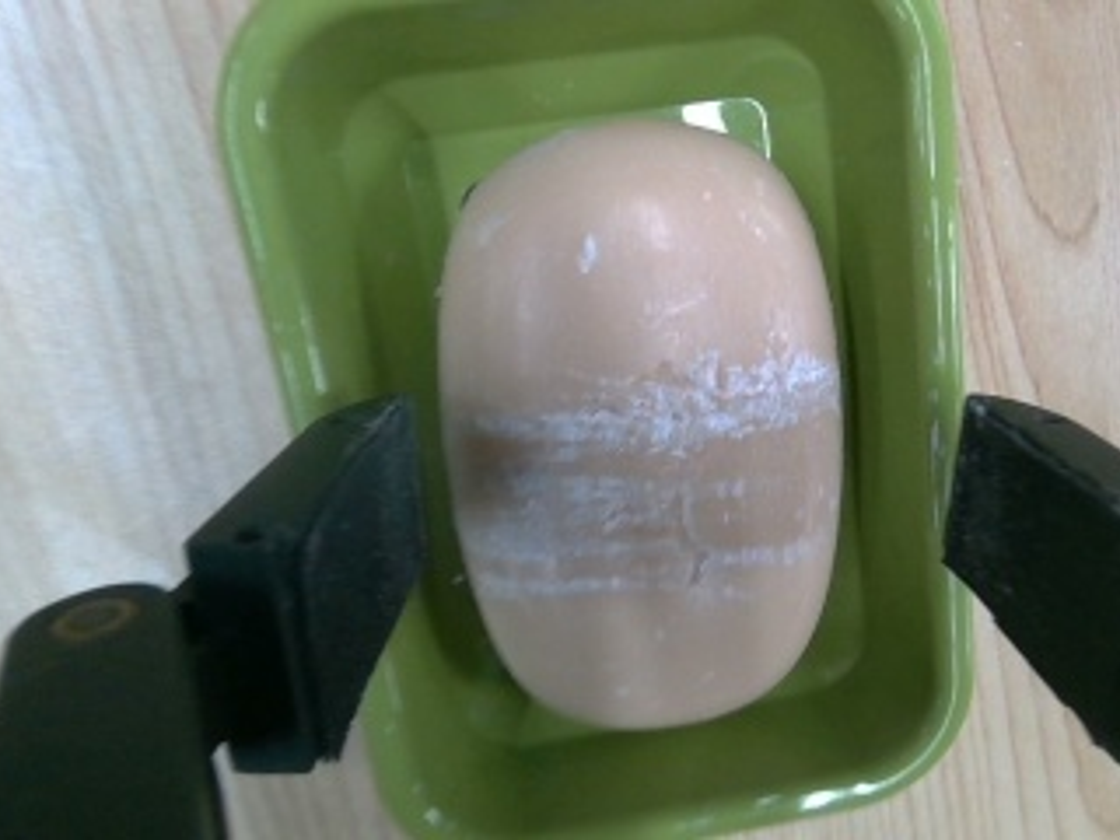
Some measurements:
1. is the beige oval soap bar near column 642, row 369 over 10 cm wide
nope
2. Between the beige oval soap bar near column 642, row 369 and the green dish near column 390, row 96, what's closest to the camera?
the beige oval soap bar
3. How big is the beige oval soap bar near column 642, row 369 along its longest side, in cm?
8.2 cm
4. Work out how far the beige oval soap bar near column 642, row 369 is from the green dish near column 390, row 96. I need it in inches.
2.5 in
